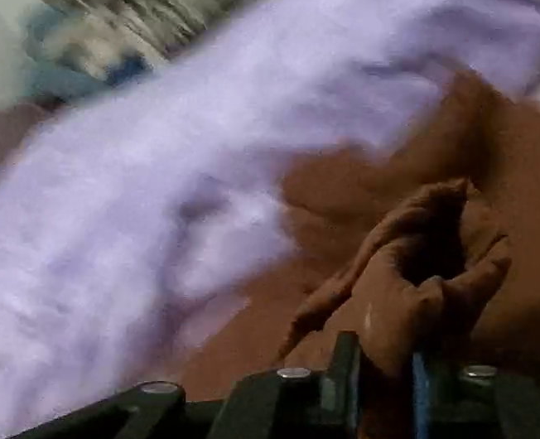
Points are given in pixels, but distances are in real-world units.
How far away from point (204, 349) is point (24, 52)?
270.5 centimetres

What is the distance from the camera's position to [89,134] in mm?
1607

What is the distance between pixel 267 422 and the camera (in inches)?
3.25

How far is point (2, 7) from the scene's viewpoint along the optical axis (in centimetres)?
266.9

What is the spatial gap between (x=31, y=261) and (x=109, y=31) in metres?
1.774

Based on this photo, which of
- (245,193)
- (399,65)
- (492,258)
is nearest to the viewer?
(492,258)

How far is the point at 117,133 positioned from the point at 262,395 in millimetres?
1520

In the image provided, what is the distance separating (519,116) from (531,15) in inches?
3.65

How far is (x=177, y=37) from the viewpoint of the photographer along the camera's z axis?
2.329 metres

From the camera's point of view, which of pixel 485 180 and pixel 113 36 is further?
pixel 113 36

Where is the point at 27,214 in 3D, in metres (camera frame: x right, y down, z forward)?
(-0.555, -0.006, 1.321)

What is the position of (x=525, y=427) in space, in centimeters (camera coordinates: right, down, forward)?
(3.3, 2.9, 7.5)

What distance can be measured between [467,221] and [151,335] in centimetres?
40.4

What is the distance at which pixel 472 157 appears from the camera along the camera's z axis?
321 mm

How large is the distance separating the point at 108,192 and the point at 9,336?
0.238 metres

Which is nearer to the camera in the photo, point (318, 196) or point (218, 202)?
point (318, 196)

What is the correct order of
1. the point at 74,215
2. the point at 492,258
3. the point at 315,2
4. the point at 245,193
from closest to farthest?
1. the point at 492,258
2. the point at 245,193
3. the point at 315,2
4. the point at 74,215

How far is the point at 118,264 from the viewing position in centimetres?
59.2

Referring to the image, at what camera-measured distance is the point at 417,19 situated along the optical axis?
42.8cm

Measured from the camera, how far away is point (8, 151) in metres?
1.965

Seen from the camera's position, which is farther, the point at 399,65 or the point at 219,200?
the point at 219,200

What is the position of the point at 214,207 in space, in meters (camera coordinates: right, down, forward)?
(-0.047, -0.010, 0.525)

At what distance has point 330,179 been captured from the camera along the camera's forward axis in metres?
0.348
